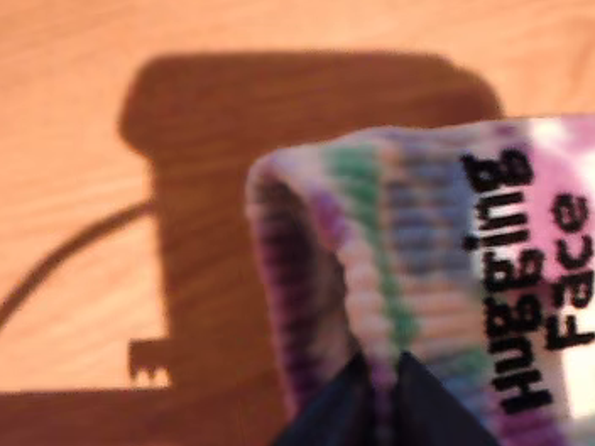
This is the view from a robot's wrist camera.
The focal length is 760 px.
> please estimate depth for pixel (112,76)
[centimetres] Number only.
19.8
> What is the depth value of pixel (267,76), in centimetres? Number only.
19.5
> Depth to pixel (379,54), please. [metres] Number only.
0.193
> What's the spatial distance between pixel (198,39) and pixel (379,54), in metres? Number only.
0.047
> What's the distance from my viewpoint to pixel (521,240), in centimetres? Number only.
15.6
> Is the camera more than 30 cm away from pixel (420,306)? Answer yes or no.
no
